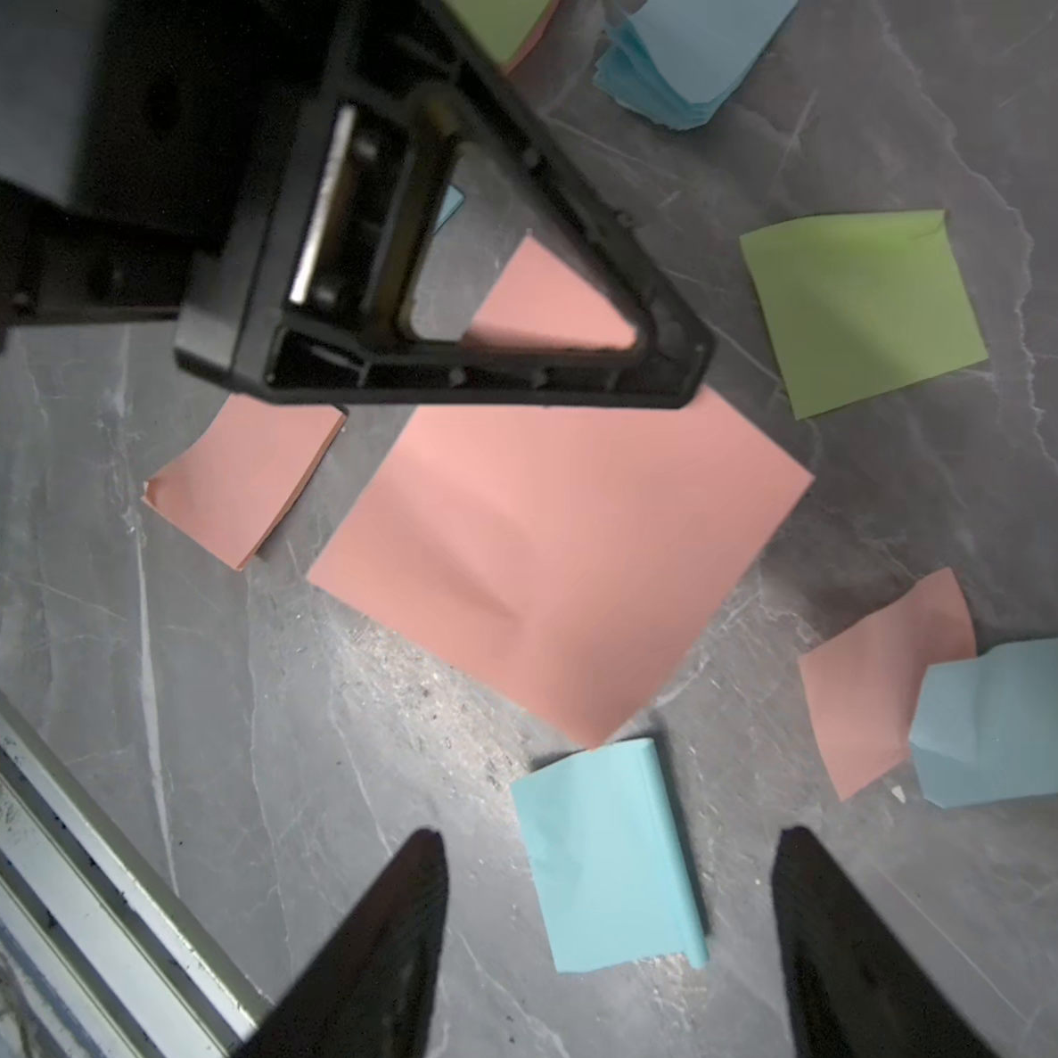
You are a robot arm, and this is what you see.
Does the pink sheet at (549, 540) measure less than 10 cm from side to side? Return a boolean.
=> True
From the camera's point of view, is the blue page at (614, 889) or the pink sheet at (549, 540) farther away?
=> The blue page is the farther one.
Measure the pink page at (864, 674) to the blue page at (614, 889), straight line.
=> About 12.2 cm apart.
Please work out how wide the green page at (858, 280) is.
=> Around 7.3 cm across.
What is the depth value of the pink page at (864, 674)?
=> Looks like 21.1 cm.
How far is the green page at (858, 280) from where the picture was taken?
=> About 23.4 cm.
